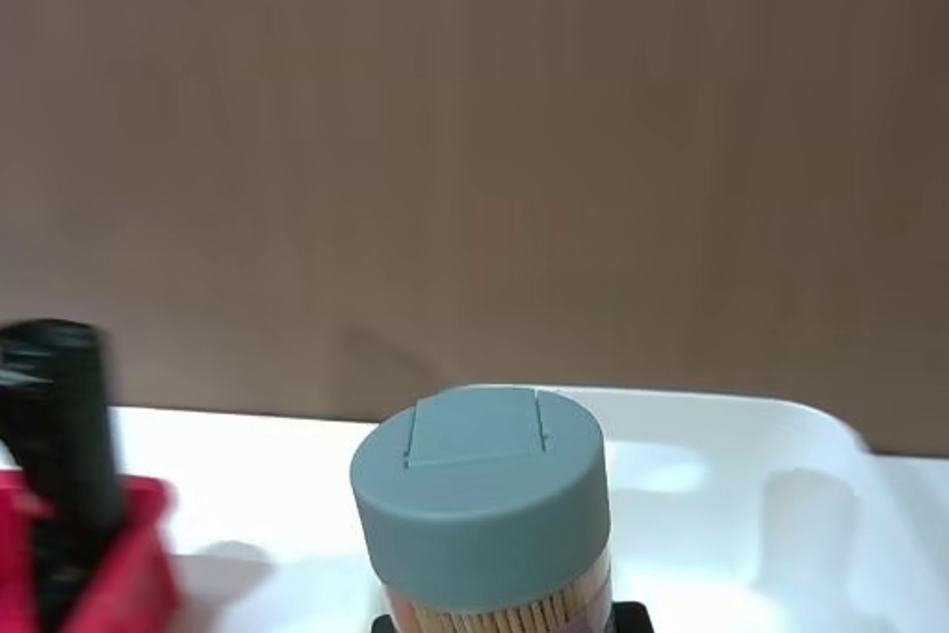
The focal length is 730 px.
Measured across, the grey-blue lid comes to 42 millimetres.
